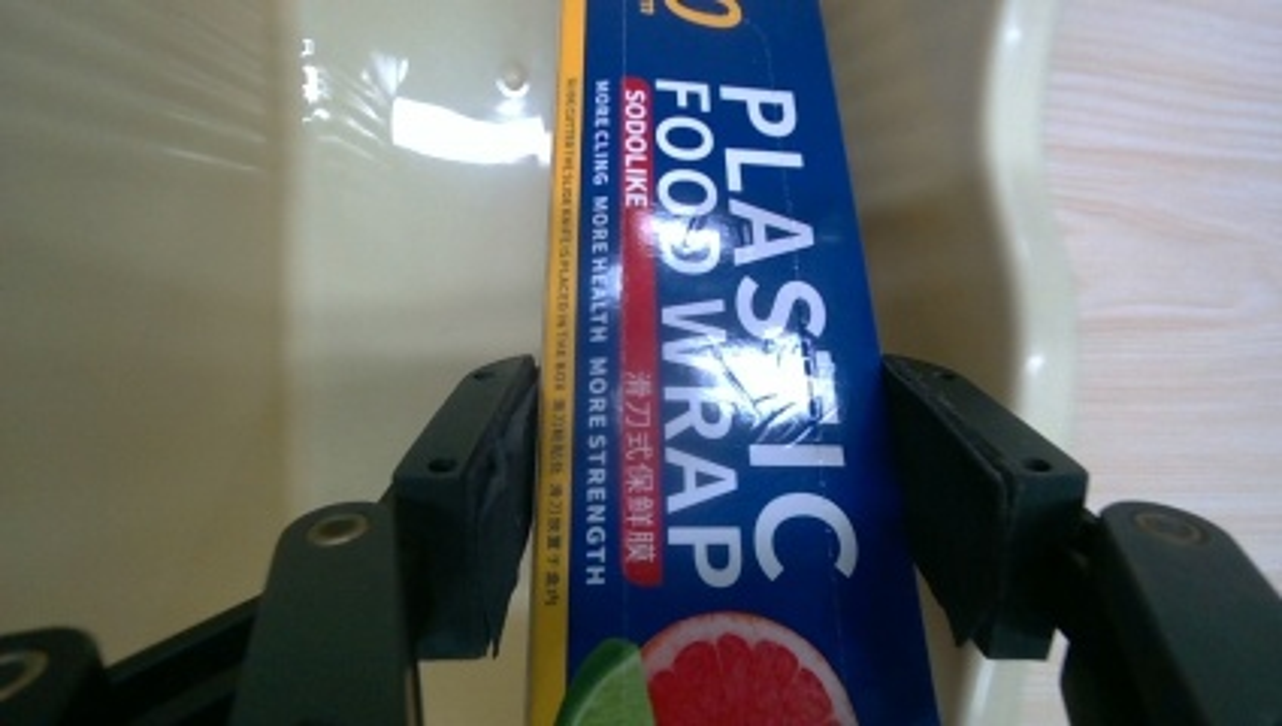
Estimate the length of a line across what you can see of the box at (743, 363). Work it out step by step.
Actual span ≈ 4.7 cm
Opposite edges: (545, 363), (878, 363)
Span in the image = 878 − 545 = 333 px
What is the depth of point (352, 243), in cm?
21.5
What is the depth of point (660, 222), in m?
0.096
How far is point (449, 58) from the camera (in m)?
0.210
